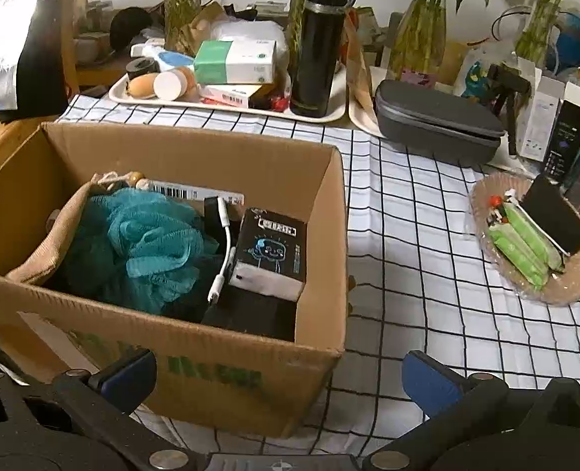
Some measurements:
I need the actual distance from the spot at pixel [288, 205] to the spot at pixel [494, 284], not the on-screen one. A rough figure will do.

~29 centimeters

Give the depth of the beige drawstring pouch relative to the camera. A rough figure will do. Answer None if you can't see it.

~21 centimeters

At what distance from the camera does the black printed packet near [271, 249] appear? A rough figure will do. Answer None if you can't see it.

~27 centimeters

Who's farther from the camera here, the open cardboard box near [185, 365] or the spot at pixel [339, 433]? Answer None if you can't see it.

the spot at pixel [339, 433]

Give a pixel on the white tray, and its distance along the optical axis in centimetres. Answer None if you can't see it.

[231, 106], 59 centimeters

